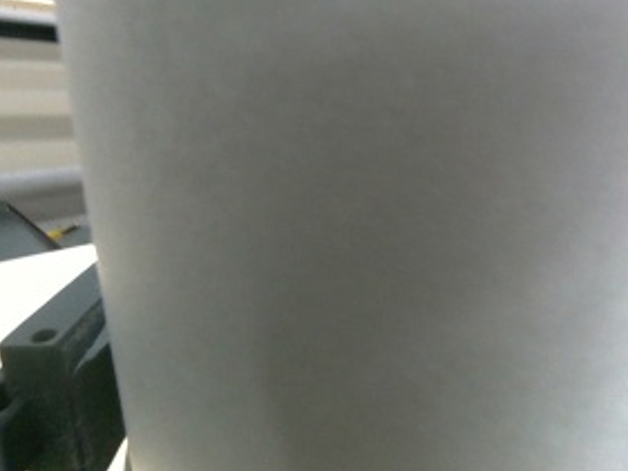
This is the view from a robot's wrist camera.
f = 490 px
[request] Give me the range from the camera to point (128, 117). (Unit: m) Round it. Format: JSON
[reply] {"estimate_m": 0.05}
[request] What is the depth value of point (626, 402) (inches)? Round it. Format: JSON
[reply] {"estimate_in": 2}
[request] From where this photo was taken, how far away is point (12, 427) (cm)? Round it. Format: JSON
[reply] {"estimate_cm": 7}
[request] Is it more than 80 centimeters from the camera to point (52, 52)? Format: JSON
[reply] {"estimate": true}
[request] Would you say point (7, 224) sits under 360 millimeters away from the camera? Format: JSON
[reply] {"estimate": false}
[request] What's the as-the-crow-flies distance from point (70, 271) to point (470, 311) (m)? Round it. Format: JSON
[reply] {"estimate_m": 0.46}
